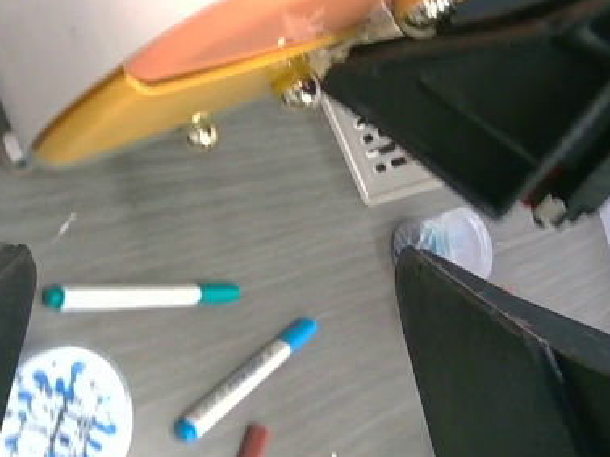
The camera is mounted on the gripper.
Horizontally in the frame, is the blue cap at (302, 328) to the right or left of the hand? right
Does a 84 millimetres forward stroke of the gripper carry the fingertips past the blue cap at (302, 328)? No.
